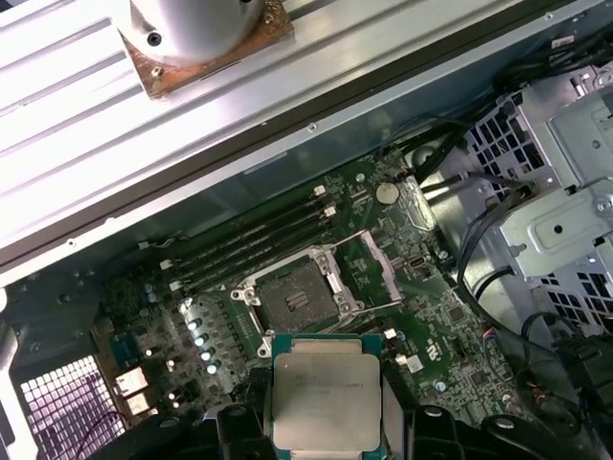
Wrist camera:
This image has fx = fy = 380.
### Compute the depth of point column 140, row 275 in camera coordinates.
[A] 23.2 in [B] 13.4 in [C] 4.4 in [D] 7.7 in
B

### Tell me how far into the scene point column 580, row 420 sits, measured from the camera.
[A] 25.4 in [B] 52.9 in [C] 12.2 in [D] 5.9 in
C

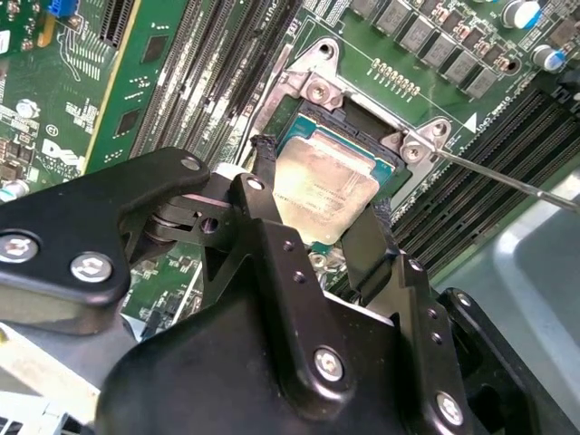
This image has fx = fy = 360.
### Compute the depth of point column 53, row 154 in camera coordinates.
[A] 6.3 in [B] 12.3 in [C] 3.2 in
A

### Tell me how far into the scene point column 175, row 339 sits, measured from the camera.
[A] 2.4 in [B] 4.8 in
A

